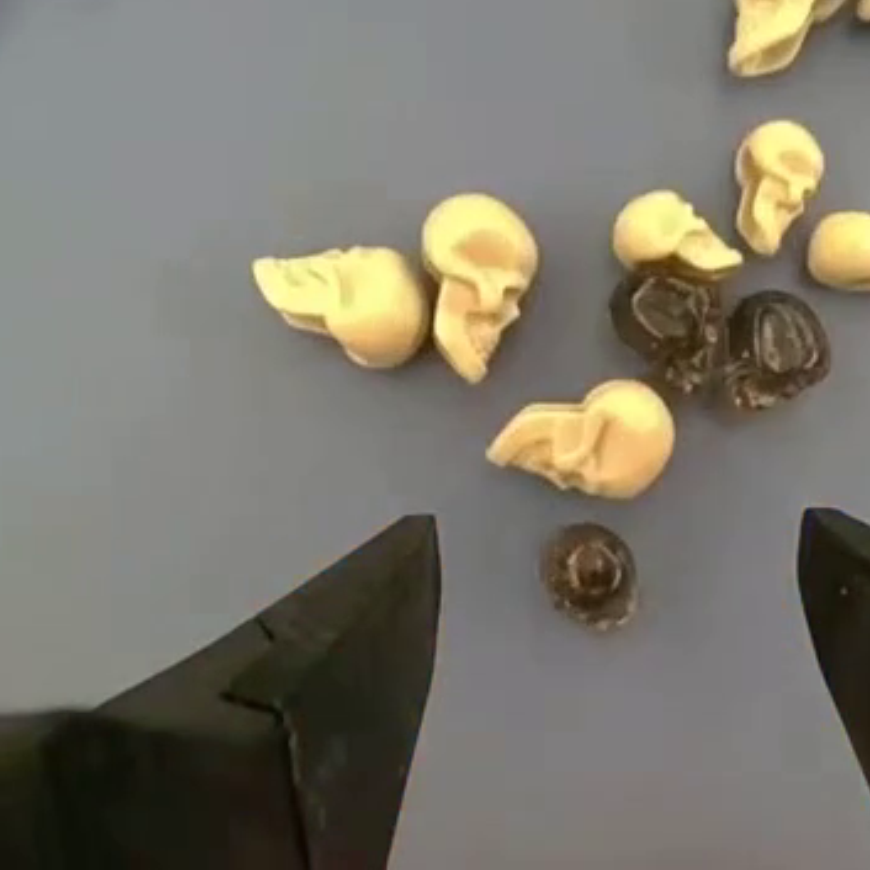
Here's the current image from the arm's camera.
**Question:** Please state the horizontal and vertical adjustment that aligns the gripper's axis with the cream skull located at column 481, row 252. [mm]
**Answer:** left by 22; up by 34

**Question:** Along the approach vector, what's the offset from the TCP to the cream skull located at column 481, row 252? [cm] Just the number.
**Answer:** 5.2

